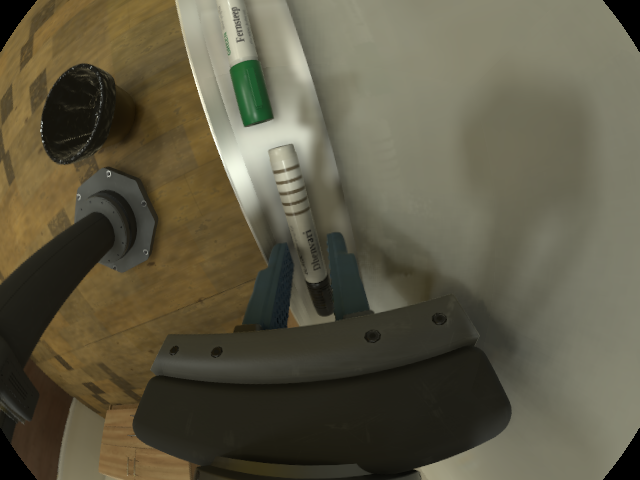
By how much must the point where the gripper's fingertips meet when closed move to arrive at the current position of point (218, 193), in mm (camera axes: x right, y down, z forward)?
(-400, -193, 665)

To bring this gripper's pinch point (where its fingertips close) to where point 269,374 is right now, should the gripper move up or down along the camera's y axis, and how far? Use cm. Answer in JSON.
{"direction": "down", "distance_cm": 3.0}

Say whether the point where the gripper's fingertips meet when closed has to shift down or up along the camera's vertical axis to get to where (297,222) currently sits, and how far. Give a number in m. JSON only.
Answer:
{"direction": "up", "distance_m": 0.018}

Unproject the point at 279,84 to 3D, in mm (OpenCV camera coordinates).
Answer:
(-26, -98, 116)

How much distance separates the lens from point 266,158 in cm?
13.4

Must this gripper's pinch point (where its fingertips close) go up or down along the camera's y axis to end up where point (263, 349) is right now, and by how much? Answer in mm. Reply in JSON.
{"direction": "down", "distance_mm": 27}

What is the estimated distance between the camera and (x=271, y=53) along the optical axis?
0.105 meters

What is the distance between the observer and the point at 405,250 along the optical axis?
105 millimetres

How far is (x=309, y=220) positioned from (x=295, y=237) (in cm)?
1.5

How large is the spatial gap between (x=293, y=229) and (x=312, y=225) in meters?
0.013

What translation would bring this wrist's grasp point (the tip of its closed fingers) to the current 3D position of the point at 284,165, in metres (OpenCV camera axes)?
(-0.014, -0.050, -0.031)

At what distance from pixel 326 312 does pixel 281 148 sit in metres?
0.130

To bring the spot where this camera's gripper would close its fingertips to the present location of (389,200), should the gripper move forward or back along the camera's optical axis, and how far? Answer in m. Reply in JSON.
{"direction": "back", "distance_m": 0.053}

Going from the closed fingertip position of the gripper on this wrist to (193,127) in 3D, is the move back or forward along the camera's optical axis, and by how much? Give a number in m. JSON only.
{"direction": "forward", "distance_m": 0.526}

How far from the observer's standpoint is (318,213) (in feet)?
0.529

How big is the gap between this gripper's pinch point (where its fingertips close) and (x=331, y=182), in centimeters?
5.0

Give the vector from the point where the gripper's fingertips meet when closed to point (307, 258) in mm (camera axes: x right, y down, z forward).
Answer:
(-2, 6, 0)

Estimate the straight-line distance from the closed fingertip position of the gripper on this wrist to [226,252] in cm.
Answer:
87.7

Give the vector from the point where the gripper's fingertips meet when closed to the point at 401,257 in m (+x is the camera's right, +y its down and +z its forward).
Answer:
(0.050, 0.002, -0.042)

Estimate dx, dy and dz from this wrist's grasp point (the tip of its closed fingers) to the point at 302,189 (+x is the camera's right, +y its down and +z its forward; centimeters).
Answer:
(-0.4, -3.8, -2.0)
